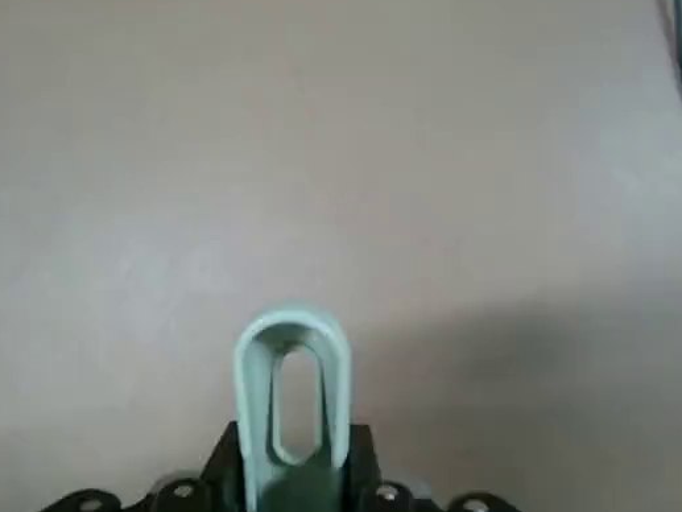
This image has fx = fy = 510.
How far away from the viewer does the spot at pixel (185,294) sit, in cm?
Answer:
It's about 32.9 centimetres away.
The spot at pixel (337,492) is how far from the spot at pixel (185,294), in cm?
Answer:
Close to 22.3 centimetres.
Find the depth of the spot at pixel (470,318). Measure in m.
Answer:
It's about 0.324 metres away.
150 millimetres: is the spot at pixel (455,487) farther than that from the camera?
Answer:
Yes
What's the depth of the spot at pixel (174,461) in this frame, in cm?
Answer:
Roughly 31.8 centimetres.
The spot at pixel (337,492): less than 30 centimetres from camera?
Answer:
Yes
